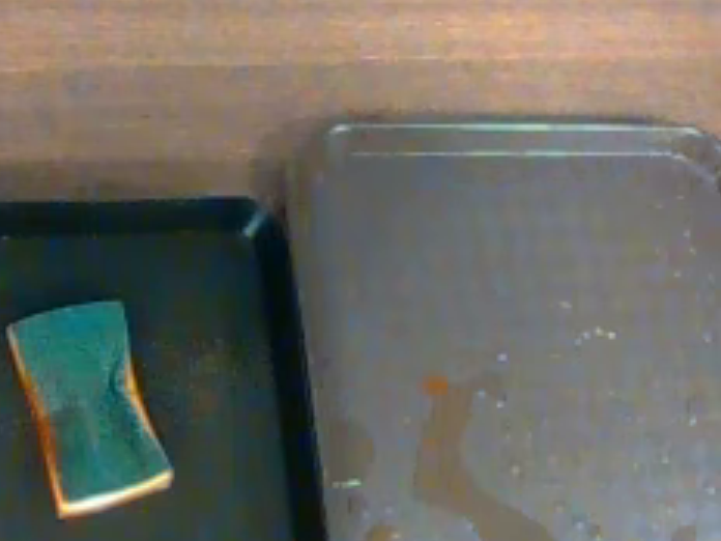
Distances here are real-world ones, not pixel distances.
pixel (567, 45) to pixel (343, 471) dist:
318 mm.
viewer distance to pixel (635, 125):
652 mm.
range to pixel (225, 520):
490 mm.
